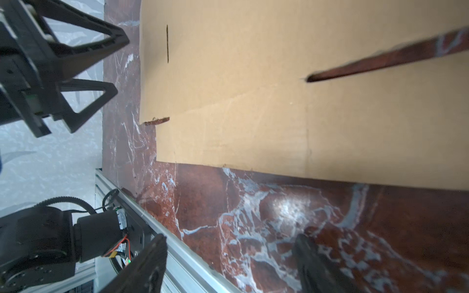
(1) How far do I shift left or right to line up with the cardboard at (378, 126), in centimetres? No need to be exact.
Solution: Right by 7 centimetres
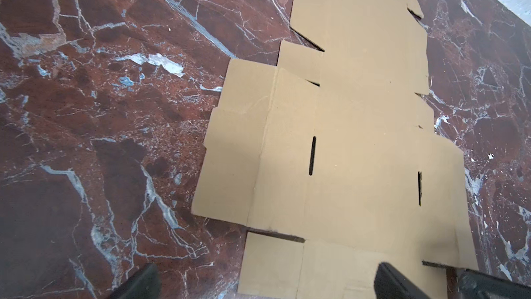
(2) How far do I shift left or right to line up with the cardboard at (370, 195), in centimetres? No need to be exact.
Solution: Right by 12 centimetres
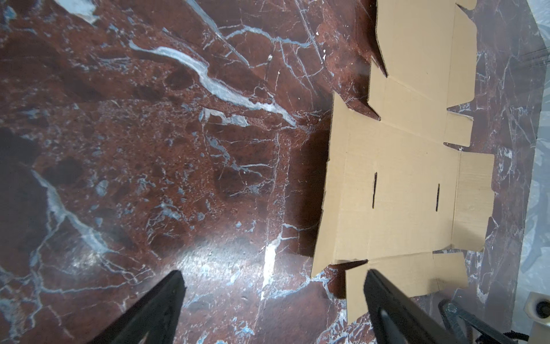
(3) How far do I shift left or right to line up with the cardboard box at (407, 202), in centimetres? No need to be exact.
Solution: Right by 18 centimetres
